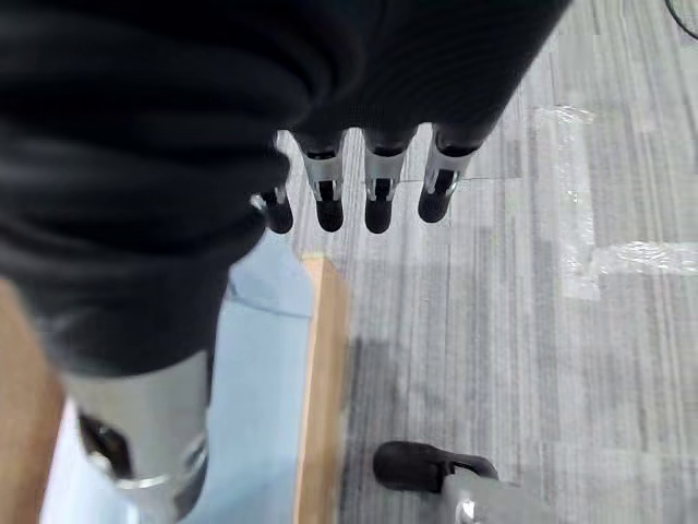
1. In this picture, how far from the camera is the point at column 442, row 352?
57.8 centimetres.
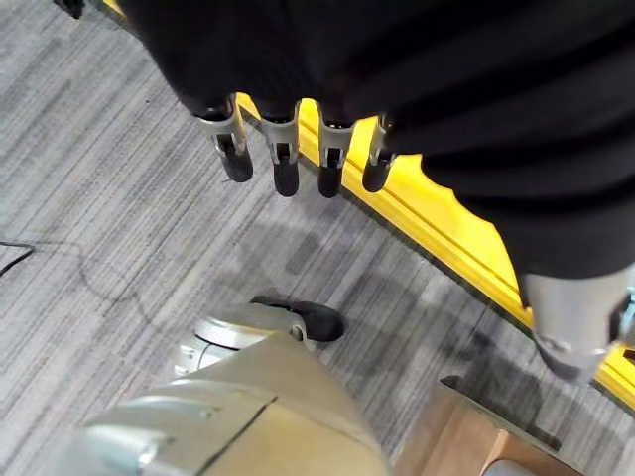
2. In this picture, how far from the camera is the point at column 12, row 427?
51.4 centimetres.
